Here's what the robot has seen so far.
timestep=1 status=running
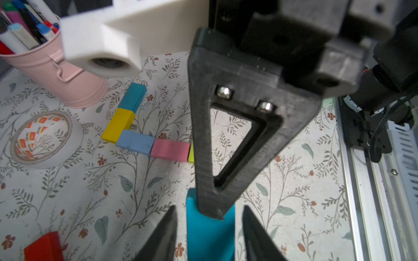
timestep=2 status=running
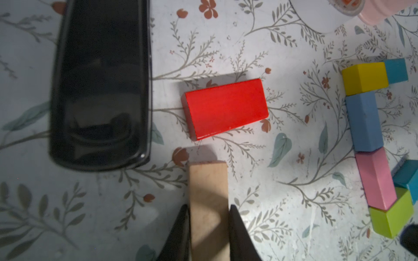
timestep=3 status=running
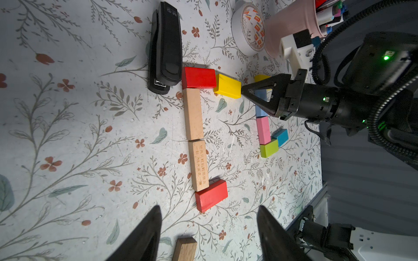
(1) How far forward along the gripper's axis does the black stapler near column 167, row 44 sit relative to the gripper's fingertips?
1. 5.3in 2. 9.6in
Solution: 1
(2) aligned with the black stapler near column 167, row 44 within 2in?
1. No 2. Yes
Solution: 1
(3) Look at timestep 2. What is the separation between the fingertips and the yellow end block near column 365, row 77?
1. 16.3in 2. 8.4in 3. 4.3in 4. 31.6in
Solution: 2
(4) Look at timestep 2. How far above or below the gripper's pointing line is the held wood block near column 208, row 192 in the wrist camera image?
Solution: 0.8in up.
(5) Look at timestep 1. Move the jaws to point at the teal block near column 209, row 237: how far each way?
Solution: 0.0in right, 0.3in down.
